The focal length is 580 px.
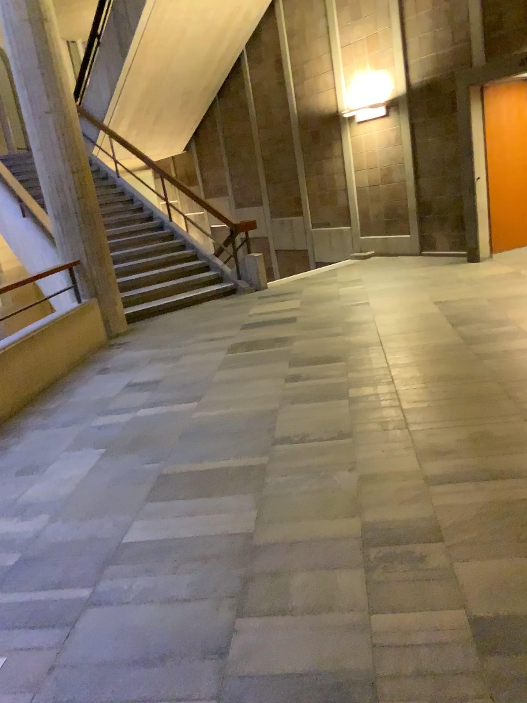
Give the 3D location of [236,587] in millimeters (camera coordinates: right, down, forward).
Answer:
(-96, 892, 2131)

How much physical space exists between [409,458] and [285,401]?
1.17m

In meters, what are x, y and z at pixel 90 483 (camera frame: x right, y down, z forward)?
(-0.93, 0.76, 3.16)

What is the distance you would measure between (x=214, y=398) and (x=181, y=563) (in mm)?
1844

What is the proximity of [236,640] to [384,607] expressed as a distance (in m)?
0.50

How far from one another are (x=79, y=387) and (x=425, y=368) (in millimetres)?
2831

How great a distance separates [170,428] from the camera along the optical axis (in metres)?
3.72

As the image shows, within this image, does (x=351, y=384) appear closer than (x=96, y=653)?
No

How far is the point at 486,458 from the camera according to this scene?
2.71 metres

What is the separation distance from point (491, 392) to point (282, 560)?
180 centimetres

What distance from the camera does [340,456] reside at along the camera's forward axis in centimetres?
299

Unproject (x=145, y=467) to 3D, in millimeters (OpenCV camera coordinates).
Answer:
(-651, 686, 3246)

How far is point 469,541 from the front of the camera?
216 centimetres

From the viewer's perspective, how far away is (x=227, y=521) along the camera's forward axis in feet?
8.43

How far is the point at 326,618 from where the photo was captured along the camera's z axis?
1913 mm

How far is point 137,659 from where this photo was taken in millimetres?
1887

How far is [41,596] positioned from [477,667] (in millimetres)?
1610

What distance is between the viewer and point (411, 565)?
82.2 inches

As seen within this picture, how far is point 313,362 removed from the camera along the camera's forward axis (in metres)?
4.52
